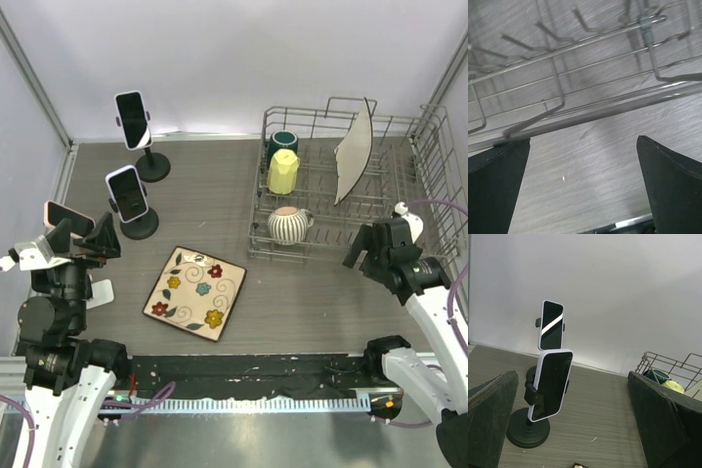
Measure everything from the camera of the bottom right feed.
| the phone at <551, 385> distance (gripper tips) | 220 millimeters. |
